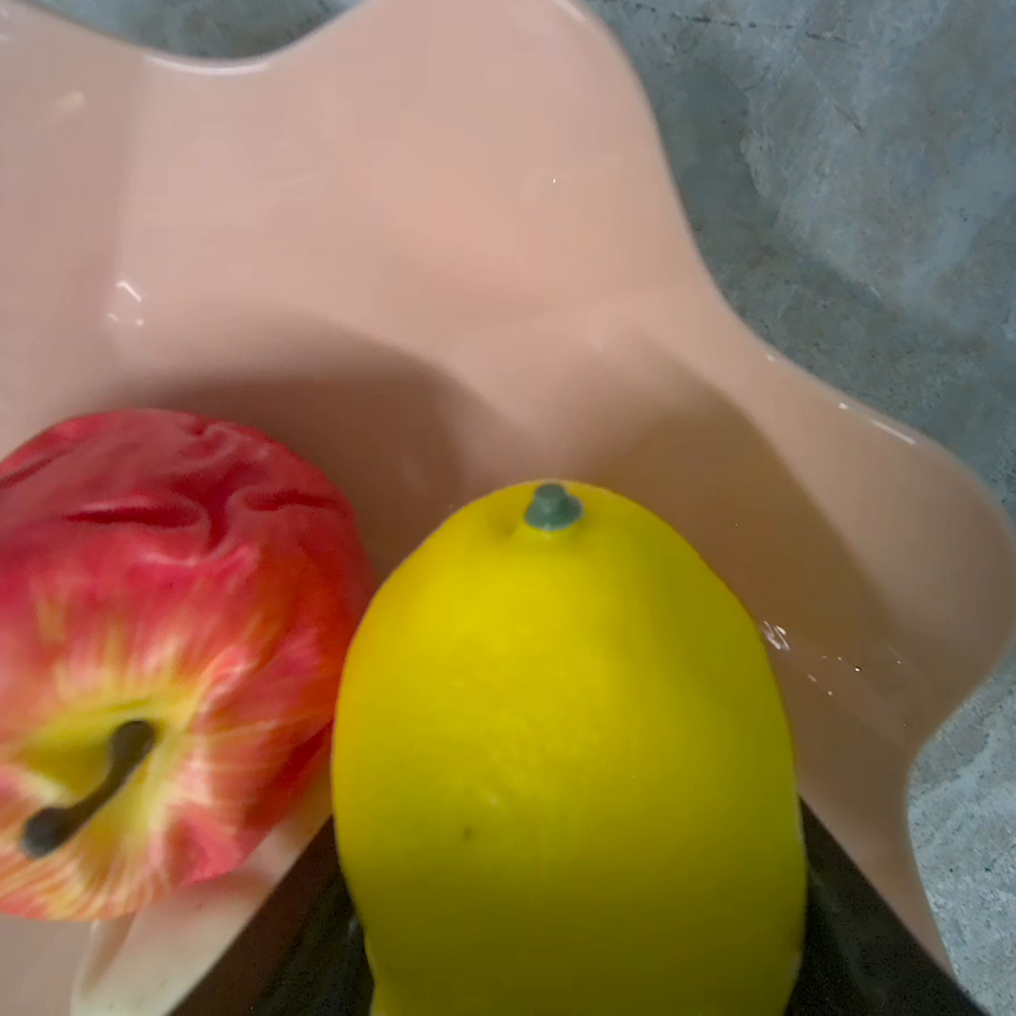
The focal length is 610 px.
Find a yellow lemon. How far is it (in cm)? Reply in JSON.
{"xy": [570, 823], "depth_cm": 6.0}
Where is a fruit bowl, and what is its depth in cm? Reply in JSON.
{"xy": [360, 242], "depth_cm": 10.6}
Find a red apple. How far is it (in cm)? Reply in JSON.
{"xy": [79, 733], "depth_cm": 7.7}
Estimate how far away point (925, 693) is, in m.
0.102
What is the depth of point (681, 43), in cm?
14.8
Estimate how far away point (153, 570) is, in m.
0.076
